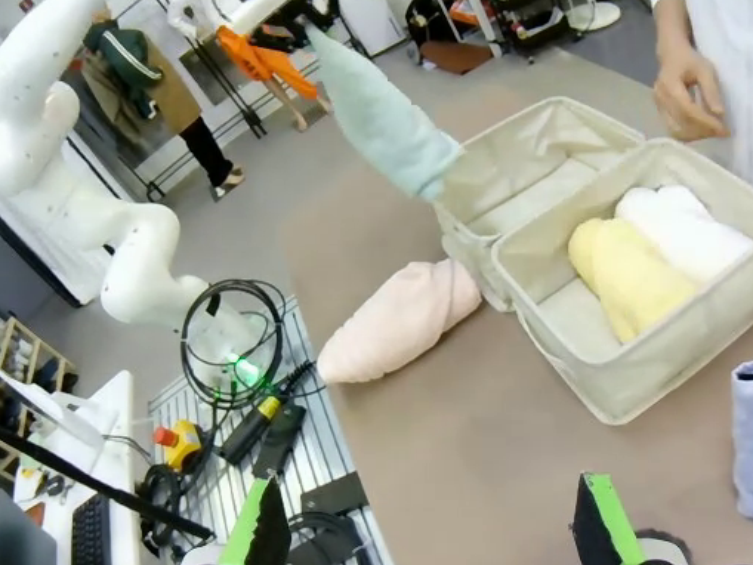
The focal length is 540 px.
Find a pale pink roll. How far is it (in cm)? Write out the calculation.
Pixel: (426, 299)
Edge pixels: (331, 382), (462, 267)
Span in pixels = √((462 - 331)² + (382 - 267)²) = 174 px
Real span ≈ 23.4 cm
Distance = focal length × real span / span in pixels = 540 × 23.4 / 174 = 72.6 cm
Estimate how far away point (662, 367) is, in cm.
51.2
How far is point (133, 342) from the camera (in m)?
3.041
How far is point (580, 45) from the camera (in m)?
2.817
